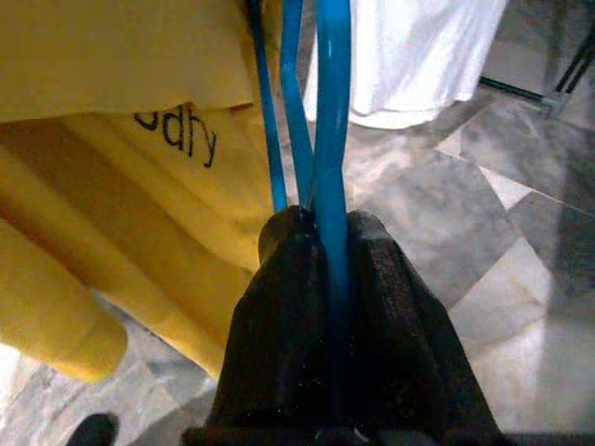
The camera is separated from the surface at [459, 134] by 0.987m.
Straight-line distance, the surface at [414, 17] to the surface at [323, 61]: 0.729m.
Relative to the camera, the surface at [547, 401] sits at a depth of 0.646m.
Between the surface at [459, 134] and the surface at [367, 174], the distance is 0.287m.
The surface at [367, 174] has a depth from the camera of 0.922m.
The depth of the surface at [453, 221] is 0.843m.
